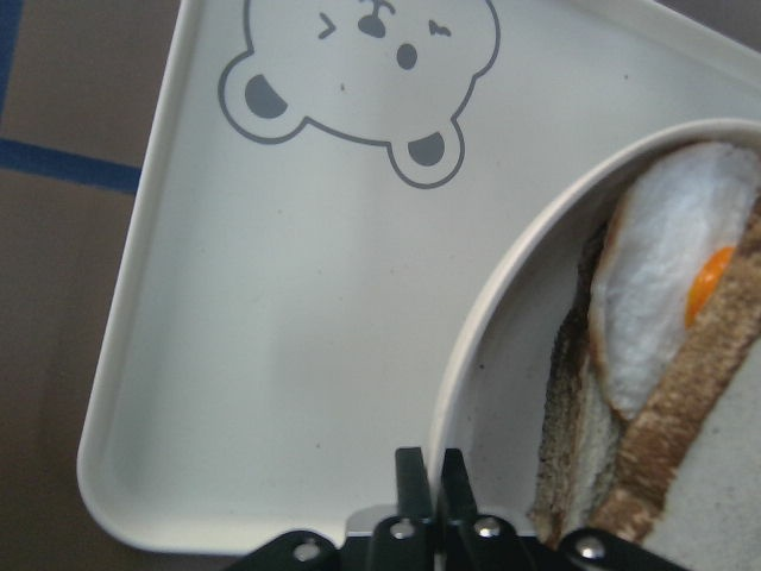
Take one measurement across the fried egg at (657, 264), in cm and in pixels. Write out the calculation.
Physical size ~ 8.9 cm
Edge pixels: (600, 379), (718, 143)
Size in the image = sqrt((718 - 600)**2 + (379 - 143)**2) = 264 px
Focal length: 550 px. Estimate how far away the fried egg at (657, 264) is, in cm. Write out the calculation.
Depth = focal length * physical size / size in the image = 550 * 8.9 / 264 = 18.5 cm
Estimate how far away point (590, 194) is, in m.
0.190
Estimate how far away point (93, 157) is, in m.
0.197
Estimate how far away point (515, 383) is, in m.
0.202
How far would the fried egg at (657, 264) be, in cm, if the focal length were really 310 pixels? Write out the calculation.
Depth = focal length * physical size / size in the image = 310 * 8.9 / 264 = 10.5 cm
